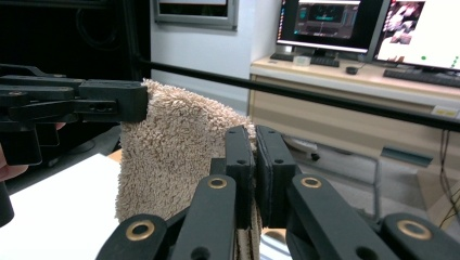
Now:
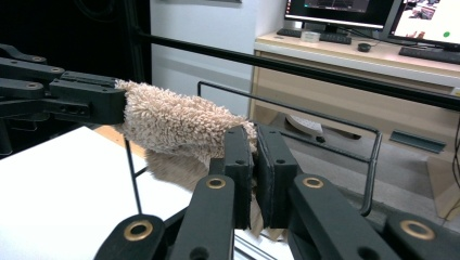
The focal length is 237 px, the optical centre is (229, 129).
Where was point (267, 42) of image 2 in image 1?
[262, 67]
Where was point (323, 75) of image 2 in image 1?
[317, 98]
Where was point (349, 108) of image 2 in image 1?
[342, 127]
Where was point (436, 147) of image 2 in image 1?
[424, 161]
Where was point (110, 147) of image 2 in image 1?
hidden
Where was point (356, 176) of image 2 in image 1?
[351, 190]
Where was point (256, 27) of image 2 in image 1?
[251, 53]
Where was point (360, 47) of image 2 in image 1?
[348, 70]
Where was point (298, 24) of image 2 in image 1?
[289, 48]
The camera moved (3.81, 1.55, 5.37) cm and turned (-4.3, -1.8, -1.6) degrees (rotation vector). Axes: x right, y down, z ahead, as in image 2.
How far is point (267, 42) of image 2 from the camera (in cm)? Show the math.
In image 1: (262, 67)
Lens distortion: small
Without the rotation = (262, 67) rotated by (4.3, 1.8, 1.6) degrees = (272, 48)
Shift in y = 48 − 42 = 6 px, too small to triangulate
Estimated depth ≈ 132.4 cm
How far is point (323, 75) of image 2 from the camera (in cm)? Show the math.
In image 1: (317, 98)
Lens distortion: small
Without the rotation = (317, 98) rotated by (4.3, 1.8, 1.6) degrees = (328, 82)
Shift in y = 82 − 75 = 7 px, too small to triangulate
Estimated depth ≈ 92.5 cm
